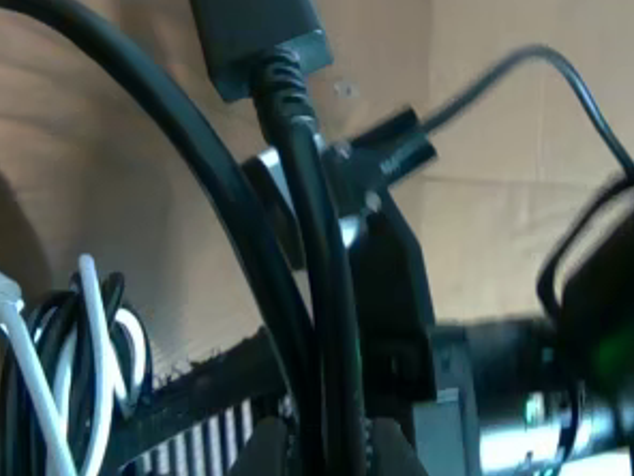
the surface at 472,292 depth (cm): 104.2
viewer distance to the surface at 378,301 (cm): 21.4
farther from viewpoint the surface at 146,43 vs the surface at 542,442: surface at 146,43
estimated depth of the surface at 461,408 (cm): 18.4
